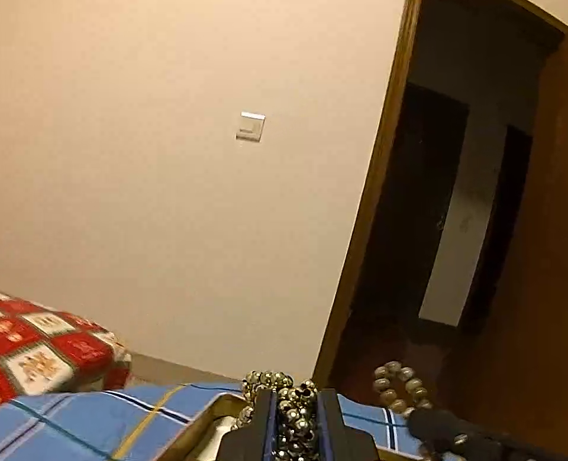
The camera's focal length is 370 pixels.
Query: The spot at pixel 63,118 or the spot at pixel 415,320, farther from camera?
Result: spot at pixel 415,320
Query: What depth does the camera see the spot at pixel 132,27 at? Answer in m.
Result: 1.22
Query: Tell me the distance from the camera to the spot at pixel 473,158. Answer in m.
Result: 2.78
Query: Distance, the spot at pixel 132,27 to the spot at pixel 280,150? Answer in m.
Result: 0.82
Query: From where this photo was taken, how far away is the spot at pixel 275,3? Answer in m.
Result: 1.21
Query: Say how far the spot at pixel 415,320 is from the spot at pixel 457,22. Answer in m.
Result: 2.75
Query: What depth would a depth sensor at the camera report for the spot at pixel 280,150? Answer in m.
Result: 1.27
